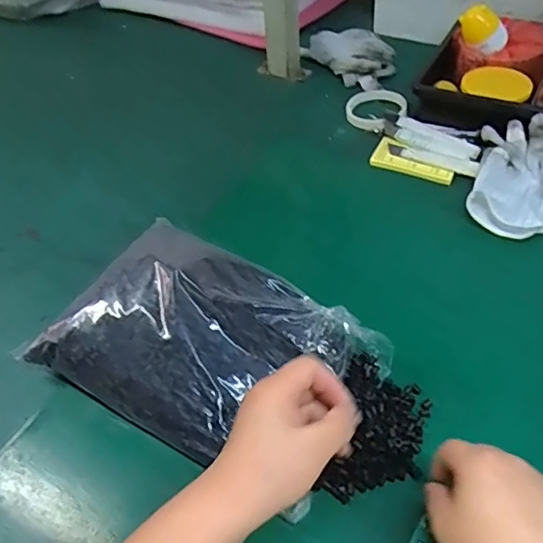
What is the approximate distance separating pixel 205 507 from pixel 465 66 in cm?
72.2

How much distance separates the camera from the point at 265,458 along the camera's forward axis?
1.079 feet

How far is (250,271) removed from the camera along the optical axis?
52.9 cm

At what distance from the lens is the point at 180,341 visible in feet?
1.577

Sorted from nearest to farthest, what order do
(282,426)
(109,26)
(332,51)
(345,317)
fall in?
(282,426) → (345,317) → (332,51) → (109,26)

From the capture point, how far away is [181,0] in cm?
108.8

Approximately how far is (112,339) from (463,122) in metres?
0.541

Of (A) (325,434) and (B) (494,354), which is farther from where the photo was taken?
(B) (494,354)

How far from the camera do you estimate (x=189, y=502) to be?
1.071 feet

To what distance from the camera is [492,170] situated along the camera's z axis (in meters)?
0.657

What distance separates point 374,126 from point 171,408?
50.7cm

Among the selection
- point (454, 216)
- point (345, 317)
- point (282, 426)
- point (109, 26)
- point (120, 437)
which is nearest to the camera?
point (282, 426)

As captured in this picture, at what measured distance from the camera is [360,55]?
87.4cm

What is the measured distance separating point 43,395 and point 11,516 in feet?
0.364

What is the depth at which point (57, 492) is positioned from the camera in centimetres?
46.1

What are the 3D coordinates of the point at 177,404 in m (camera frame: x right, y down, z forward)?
(-0.079, 0.112, 0.461)

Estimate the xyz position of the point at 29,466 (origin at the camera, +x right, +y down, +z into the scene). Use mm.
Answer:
(-215, 173, 484)

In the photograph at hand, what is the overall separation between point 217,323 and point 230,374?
0.048 m

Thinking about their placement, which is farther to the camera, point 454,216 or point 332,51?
point 332,51

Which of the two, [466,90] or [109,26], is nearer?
[466,90]

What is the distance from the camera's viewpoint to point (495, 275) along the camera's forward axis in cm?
63.2

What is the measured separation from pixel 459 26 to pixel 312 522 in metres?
0.738

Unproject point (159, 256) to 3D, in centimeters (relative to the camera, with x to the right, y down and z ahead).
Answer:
(-10.9, -1.4, 52.9)
